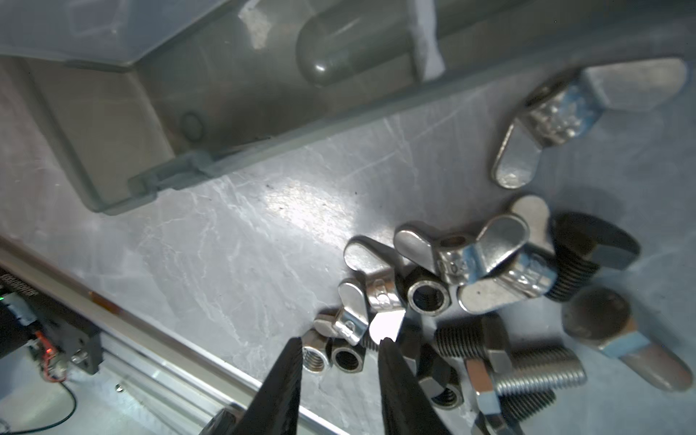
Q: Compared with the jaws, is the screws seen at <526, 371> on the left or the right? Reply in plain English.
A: Measured against the claw, the screws seen at <526, 371> lies right.
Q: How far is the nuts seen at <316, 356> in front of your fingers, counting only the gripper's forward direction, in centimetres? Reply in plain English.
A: The remaining forward travel before the fingers are even with the nuts seen at <316, 356> is 4.1 centimetres.
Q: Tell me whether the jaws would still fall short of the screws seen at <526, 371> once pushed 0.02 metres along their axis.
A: No
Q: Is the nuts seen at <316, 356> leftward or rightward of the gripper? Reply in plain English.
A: To center on the nuts seen at <316, 356>, the arm must translate left.
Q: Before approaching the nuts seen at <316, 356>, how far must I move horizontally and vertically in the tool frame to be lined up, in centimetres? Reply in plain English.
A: In gripper coordinates, pointing the fingers straight at the nuts seen at <316, 356> calls for a shift of 1.5 centimetres to the left and 6.4 centimetres down.
